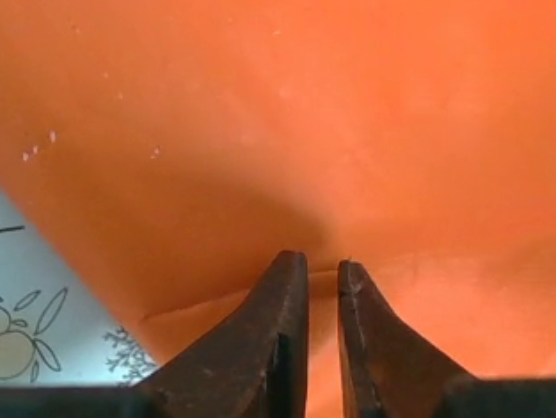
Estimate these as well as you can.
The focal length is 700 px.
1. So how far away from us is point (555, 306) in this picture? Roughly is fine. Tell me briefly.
Point (555, 306) has a depth from the camera of 218 mm.
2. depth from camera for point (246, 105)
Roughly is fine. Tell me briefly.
Point (246, 105) is at a depth of 153 mm.
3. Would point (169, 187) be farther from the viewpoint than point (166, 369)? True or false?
true
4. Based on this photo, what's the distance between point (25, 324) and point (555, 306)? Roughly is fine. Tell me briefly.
The real-world distance between point (25, 324) and point (555, 306) is approximately 158 mm.
